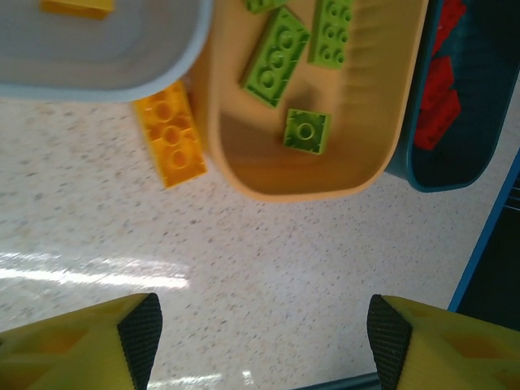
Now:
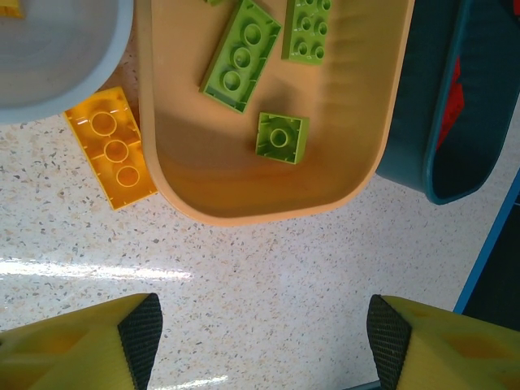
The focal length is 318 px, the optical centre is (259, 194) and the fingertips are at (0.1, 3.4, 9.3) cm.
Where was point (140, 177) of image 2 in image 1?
[187, 161]
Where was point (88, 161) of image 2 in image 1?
[147, 144]
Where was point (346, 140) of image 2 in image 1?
[362, 135]
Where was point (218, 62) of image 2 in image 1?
[257, 62]
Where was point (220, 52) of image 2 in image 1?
[259, 54]
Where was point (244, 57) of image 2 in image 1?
[278, 59]
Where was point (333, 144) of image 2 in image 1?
[350, 138]
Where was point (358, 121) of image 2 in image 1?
[374, 118]
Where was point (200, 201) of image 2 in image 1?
[243, 180]
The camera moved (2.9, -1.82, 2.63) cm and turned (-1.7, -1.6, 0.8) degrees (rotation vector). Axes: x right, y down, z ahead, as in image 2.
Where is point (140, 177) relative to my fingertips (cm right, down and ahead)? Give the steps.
Same point in image 1: (187, 161)
Lens distortion: small
Without the rotation = (187, 161) rotated by (1.7, 1.6, -0.8) degrees = (196, 153)
Parallax in x = 196 - 140 = 56 px
Pixels from centre = 196 - 259 = -63 px
Depth = (focal length · move right - pixels from centre · move ahead) / parallax = (318 · 2.9 - (-63) · 2.63) / 56 = (922.2 - (-165.69)) / 56 = 1087.89 / 56 = 19.4 cm
Right of the camera = (x - centre x) · depth / focal length = (140 - 259) · 19.4 / 318 = -7.3 cm
Down from the camera = (y - centre y) · depth / focal length = (177 - 194) · 19.4 / 318 = -1.0 cm
Offset = (right, down, depth) - fingertips = (-7.3, -1.0, 19.4) - (0.1, 3.4, 9.3) = (-7.4, -4.4, 10.1) cm
If I closed now, would that point be between the fingertips? no
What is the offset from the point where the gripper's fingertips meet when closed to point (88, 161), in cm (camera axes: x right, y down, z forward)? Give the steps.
Same point in image 1: (147, 144)
Lens distortion: small
Without the rotation = (147, 144) rotated by (1.7, 1.6, -0.8) degrees = (156, 136)
Parallax in x = 156 - 88 = 68 px
Pixels from centre = 156 - 259 = -103 px
Depth = (focal length · move right - pixels from centre · move ahead) / parallax = (318 · 2.9 - (-103) · 2.63) / 68 = (922.2 - (-270.89)) / 68 = 1193.09 / 68 = 17.5 cm
Right of the camera = (x - centre x) · depth / focal length = (88 - 259) · 17.5 / 318 = -9.4 cm
Down from the camera = (y - centre y) · depth / focal length = (161 - 194) · 17.5 / 318 = -1.8 cm
Offset = (right, down, depth) - fingertips = (-9.4, -1.8, 17.5) - (0.1, 3.4, 9.3) = (-9.5, -5.2, 8.2) cm
If I closed now, would that point be between the fingertips? no
